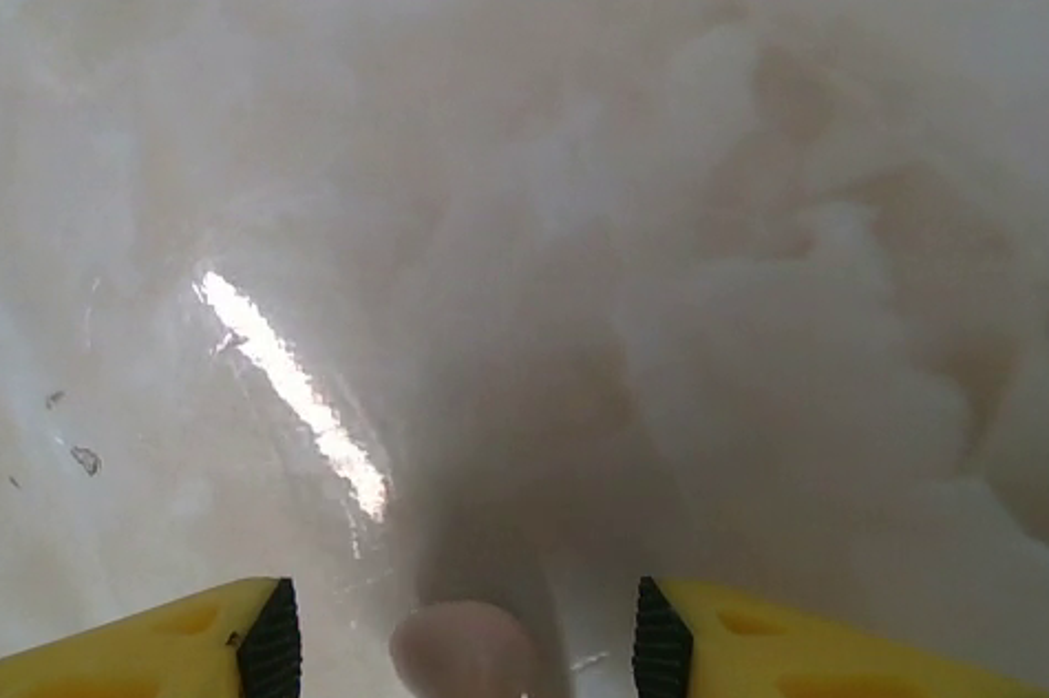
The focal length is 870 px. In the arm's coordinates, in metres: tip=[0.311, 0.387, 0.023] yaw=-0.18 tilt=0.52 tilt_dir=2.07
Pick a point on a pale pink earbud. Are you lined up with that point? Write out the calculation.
Pale pink earbud: at (469, 670)
Where the gripper would land: (498, 587)
Offset right in the image ≈ -0.003 m
Offset up in the image ≈ -0.009 m
Image right, in the arm's axes = (cos(yaw), sin(yaw)) = (cos(-0.18), sin(-0.18)) = (0.984, -0.179)
Image up, in the arm's axes = (-sin(yaw), cos(yaw)) = (0.179, 0.984)
Move = offset right · image right + offset up · image up = -0.003 · (0.984, -0.179) + (-0.009) · (0.179, 0.984) = (-0.005, -0.008) m
Goal = tip + move = (0.311, 0.387) + (-0.005, -0.008) = (0.306, 0.379) m
Length of the move = √((-0.005)² + (-0.008)²) = 0.009 m
Lined up (within 0.02 m)? 0.009 < 0.02, so yes
